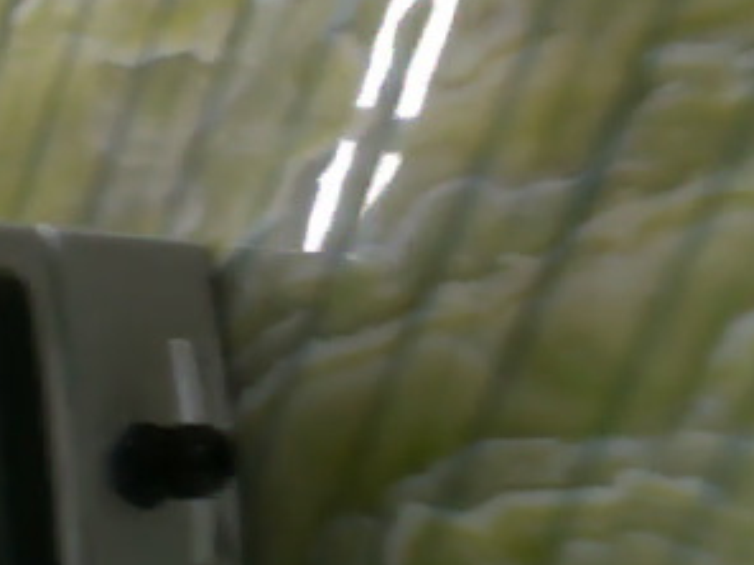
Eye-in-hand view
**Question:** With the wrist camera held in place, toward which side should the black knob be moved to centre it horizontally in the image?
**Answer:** right

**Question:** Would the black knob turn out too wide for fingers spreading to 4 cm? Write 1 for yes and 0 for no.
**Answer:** 0

